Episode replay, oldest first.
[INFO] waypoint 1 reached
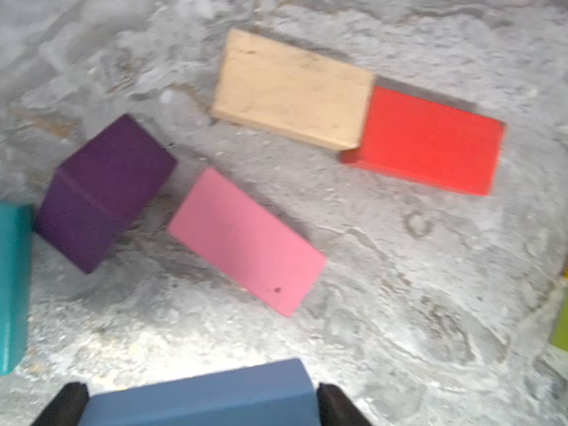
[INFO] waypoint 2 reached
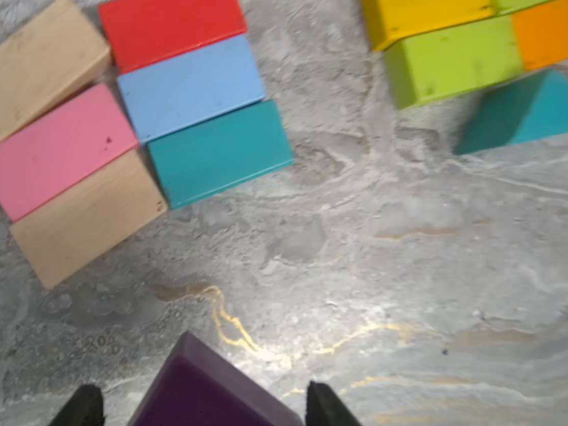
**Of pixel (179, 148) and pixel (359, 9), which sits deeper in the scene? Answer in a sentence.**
When pixel (179, 148) and pixel (359, 9) are compared by camera distance, the farther is pixel (359, 9).

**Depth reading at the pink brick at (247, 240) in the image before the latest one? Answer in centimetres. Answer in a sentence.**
The pink brick at (247, 240) in the image before the latest one is at a depth of 13.4 cm.

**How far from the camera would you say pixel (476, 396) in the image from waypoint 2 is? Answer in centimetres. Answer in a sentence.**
The distance between the lens and pixel (476, 396) in the image from waypoint 2 is 20.4 cm.

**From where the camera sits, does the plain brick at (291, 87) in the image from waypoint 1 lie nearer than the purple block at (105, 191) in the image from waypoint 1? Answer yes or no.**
no

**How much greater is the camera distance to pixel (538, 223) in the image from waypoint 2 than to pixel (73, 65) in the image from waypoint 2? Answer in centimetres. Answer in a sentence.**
Relative to the camera, pixel (538, 223) in the image from waypoint 2 is deeper than pixel (73, 65) in the image from waypoint 2 by 9.3 cm.

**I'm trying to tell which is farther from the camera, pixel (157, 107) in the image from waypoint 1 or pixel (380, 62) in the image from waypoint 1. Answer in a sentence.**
Of the pair pixel (157, 107) in the image from waypoint 1 and pixel (380, 62) in the image from waypoint 1, the one farther out is pixel (380, 62) in the image from waypoint 1.

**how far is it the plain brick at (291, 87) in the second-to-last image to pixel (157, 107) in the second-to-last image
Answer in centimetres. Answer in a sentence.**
The segment joining the plain brick at (291, 87) in the second-to-last image and pixel (157, 107) in the second-to-last image has a length of 5.4 cm.

